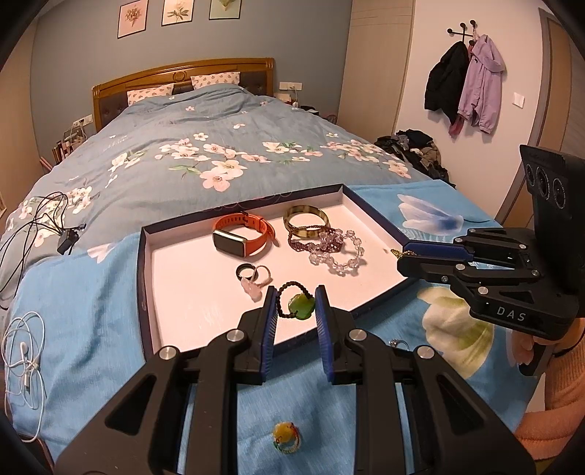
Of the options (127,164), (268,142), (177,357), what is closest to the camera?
(177,357)

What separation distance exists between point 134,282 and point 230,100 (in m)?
1.65

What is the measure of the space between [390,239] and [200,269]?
0.24 metres

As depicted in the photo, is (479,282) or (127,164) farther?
(127,164)

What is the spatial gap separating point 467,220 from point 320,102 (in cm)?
240.9

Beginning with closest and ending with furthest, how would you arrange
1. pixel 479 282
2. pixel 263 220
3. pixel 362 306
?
pixel 479 282 → pixel 362 306 → pixel 263 220

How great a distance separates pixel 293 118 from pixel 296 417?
1.30 m

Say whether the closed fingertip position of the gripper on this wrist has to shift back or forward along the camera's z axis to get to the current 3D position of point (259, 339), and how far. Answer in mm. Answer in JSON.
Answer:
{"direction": "back", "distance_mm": 52}

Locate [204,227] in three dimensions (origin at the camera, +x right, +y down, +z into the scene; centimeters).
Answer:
(-11.4, -1.1, 26.8)

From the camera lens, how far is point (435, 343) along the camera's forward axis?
7.07 inches

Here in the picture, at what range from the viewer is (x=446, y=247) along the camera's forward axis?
14.7 cm

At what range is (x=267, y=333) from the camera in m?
0.08

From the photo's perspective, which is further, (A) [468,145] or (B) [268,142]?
(A) [468,145]

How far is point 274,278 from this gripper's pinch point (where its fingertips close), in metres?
0.10

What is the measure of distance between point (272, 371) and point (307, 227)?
17.1 centimetres

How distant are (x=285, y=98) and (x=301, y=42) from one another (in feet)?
2.24

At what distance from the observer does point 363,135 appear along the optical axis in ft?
7.01

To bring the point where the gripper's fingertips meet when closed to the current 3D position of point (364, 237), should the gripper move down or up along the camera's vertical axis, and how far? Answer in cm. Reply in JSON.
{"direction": "up", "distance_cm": 3.2}

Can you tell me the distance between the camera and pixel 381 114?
1816mm

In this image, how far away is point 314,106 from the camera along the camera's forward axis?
2.26 meters

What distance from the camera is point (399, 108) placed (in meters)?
1.62

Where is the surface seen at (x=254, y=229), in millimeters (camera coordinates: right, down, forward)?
(-53, -8, 288)

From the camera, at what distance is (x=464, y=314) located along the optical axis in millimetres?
203

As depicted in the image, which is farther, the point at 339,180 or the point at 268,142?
the point at 268,142

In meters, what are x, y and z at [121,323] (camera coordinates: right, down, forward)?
(-0.172, 0.087, 0.160)

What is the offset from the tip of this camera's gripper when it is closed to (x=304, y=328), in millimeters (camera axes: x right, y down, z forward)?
(9, 49, 61)

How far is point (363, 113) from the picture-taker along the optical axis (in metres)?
2.02
